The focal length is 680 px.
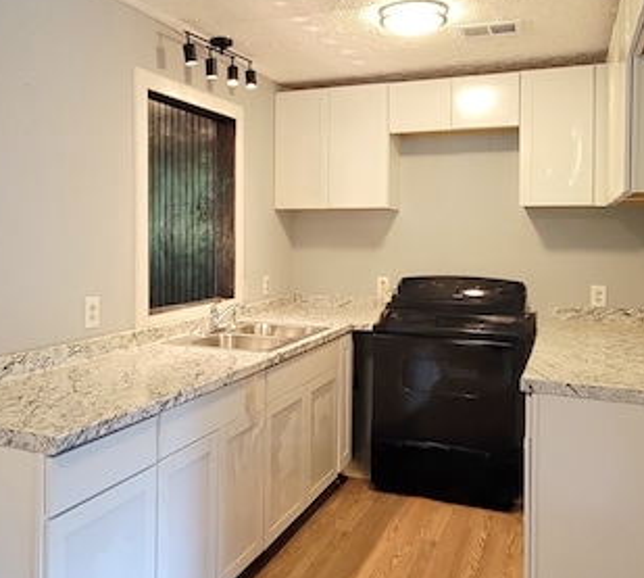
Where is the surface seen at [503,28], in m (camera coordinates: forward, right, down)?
(2.98, 0.77, -1.13)

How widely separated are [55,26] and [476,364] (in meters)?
2.34

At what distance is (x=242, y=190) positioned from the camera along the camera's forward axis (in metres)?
3.60

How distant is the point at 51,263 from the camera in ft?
7.25

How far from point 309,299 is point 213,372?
2.10m

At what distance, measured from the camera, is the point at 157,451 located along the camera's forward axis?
1910 millimetres

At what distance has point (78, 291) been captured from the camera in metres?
2.34

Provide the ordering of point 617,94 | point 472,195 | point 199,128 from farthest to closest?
point 472,195 → point 199,128 → point 617,94

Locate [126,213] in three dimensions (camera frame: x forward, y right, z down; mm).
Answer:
(2588, -778, -299)

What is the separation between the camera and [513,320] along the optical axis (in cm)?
345

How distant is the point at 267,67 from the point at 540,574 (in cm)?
263

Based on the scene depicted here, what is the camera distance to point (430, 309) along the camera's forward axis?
3.71 meters

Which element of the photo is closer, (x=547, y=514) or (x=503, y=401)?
(x=547, y=514)

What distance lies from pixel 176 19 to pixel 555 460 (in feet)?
7.08

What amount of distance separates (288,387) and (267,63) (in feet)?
5.69

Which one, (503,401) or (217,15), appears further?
(503,401)

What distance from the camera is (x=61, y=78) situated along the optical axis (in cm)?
220

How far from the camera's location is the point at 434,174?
4035 mm

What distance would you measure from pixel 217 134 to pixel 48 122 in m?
1.40

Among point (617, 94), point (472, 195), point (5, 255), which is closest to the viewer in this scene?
point (5, 255)

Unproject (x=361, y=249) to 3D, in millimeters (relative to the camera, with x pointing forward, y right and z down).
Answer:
(4211, 219, -255)

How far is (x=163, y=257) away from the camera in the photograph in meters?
3.00
